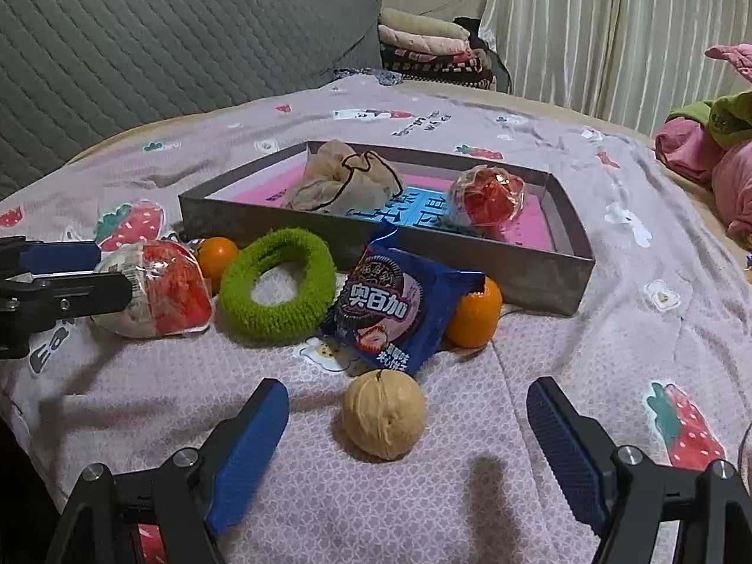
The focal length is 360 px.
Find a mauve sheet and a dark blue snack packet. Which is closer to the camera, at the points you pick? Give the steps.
Mauve sheet: pixel (460, 537), depth ≈ 9.9 cm
Dark blue snack packet: pixel (392, 310), depth ≈ 15.9 cm
Depths: 9.9 < 15.9
Closer: mauve sheet
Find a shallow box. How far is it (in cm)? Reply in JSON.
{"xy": [542, 270], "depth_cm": 19.8}
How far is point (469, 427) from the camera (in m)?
0.142
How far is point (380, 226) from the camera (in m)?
0.191
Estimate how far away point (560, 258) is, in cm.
19.2
